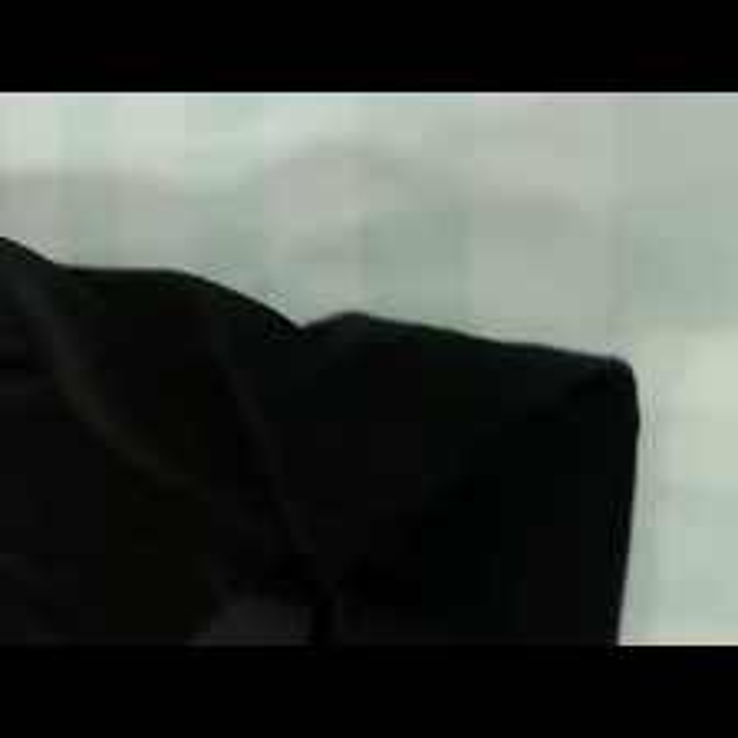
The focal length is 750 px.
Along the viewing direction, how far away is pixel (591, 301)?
21.1 cm

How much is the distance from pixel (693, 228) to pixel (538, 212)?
4.1 cm

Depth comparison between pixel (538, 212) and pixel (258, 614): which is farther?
Pixel (538, 212)

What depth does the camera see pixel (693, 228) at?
19.4 cm

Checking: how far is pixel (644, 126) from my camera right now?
19.7 cm

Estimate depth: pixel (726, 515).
19.9 cm

